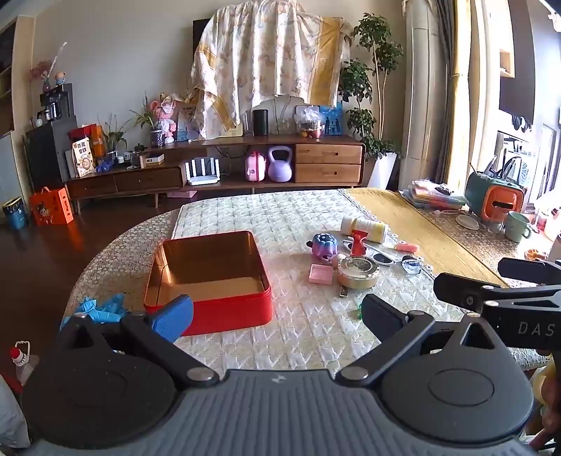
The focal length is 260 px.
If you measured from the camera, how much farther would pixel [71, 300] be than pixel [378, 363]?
about 0.33 m
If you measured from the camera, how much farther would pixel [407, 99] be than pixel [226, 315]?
about 1.34 m
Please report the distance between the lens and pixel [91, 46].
about 1.42 m
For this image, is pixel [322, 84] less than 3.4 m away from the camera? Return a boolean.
true
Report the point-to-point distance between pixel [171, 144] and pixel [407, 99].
about 1.88 m
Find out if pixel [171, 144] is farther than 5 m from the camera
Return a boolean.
false
